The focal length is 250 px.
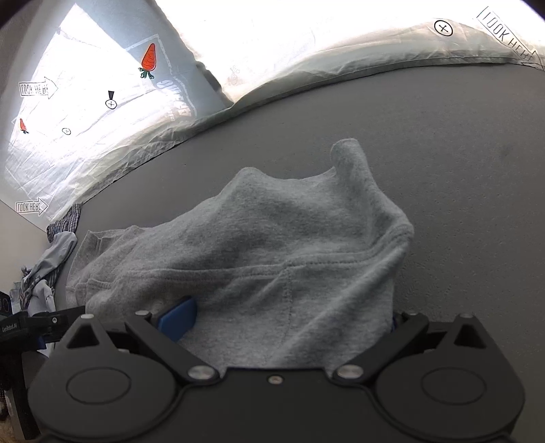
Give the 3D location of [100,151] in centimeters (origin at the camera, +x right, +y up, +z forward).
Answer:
(-44.1, 21.2, 48.9)

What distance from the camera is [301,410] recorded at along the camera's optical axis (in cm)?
4.4

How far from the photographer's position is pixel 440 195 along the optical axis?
0.163 meters

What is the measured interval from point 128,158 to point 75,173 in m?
0.249

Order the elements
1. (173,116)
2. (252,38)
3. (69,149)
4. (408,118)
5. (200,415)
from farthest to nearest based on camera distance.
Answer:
(69,149) → (173,116) → (252,38) → (408,118) → (200,415)

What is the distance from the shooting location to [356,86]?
10.98 inches

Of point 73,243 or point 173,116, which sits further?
point 73,243

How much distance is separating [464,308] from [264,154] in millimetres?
246

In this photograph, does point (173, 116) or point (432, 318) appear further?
point (173, 116)

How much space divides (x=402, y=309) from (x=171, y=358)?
0.436 feet

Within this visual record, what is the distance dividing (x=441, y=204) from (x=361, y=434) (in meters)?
0.173

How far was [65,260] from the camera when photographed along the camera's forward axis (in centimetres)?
46.2

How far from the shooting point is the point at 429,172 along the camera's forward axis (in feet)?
0.579

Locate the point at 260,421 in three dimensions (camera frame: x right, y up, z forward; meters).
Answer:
(-0.004, -0.037, 0.041)

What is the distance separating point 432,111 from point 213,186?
0.860 ft

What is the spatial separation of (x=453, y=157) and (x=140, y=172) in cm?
51.2

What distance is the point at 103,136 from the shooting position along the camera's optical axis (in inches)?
17.48

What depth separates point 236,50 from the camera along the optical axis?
0.924ft

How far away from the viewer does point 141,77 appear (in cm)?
32.0

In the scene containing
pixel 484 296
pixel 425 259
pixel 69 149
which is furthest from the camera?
pixel 69 149

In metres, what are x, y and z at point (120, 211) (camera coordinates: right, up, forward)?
(-0.290, 0.047, 0.401)

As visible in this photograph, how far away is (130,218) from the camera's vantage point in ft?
1.184

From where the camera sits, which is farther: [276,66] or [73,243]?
[73,243]
